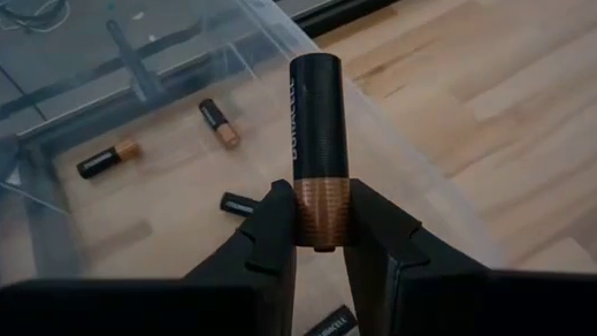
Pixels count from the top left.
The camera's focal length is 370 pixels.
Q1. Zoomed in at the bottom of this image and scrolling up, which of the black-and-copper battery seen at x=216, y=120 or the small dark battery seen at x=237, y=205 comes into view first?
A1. The small dark battery

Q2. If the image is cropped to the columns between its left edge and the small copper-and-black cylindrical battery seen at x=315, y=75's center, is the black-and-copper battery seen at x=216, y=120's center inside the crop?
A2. Yes

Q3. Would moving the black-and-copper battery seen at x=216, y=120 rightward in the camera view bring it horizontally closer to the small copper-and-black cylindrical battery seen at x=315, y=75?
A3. Yes

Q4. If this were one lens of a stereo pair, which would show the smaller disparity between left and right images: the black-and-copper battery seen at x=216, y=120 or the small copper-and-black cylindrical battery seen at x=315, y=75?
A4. The black-and-copper battery

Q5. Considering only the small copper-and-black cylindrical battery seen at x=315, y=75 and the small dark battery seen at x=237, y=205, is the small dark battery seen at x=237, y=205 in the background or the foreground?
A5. The background

